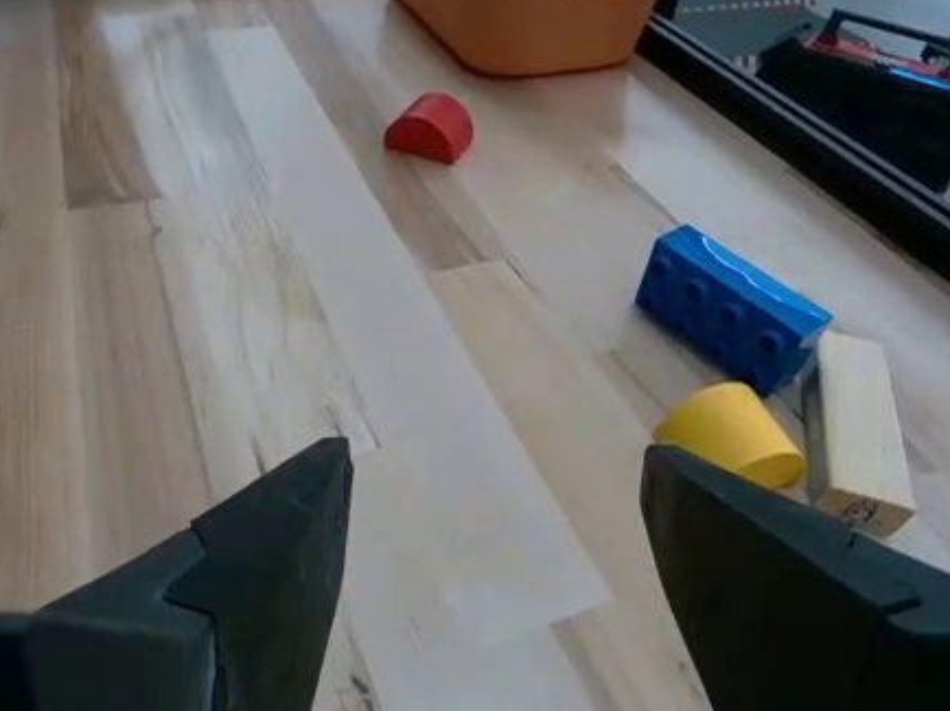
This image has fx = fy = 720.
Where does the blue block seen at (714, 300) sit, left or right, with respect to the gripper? Pretty sure it's right.
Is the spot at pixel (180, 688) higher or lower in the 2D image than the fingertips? The spot at pixel (180, 688) is lower in the 2D image.
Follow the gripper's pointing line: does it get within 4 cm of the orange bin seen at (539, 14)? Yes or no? no
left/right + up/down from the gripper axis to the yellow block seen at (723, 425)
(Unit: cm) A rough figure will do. Move 8 cm to the right and 4 cm down.
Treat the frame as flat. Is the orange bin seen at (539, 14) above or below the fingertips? In the frame, the orange bin seen at (539, 14) is above the fingertips.
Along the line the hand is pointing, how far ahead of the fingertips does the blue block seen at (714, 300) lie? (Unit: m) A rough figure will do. Around 0.15 m to go.
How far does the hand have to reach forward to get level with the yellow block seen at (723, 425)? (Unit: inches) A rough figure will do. Around 4 in to go.
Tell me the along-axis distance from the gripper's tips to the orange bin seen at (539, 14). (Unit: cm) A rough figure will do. Around 34 cm forward.
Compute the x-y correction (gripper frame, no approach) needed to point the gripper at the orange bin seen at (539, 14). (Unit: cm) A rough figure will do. The sideways and vertical offset from the gripper's axis to the orange bin seen at (539, 14) is 5 cm to the right and 9 cm up.
